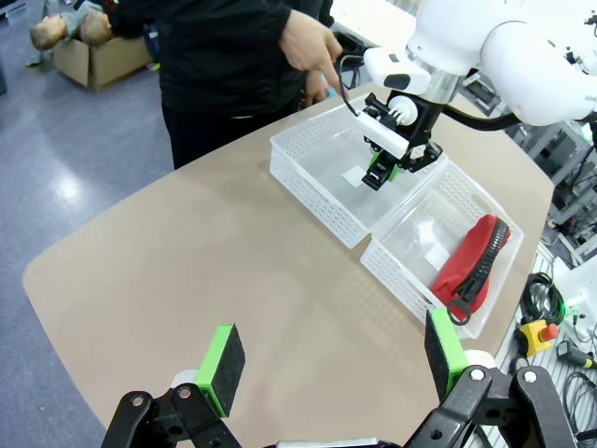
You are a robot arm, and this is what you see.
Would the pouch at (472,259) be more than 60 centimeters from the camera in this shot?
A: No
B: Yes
A
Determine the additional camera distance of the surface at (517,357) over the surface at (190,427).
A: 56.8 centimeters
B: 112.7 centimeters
A
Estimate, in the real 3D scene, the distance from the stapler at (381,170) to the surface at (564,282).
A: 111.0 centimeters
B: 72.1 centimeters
B
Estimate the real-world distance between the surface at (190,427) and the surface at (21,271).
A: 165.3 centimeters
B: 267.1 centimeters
A
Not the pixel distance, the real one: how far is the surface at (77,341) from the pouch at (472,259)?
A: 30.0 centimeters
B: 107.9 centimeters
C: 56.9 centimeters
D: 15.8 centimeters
C
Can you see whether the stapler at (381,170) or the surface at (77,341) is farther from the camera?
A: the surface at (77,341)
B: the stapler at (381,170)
B
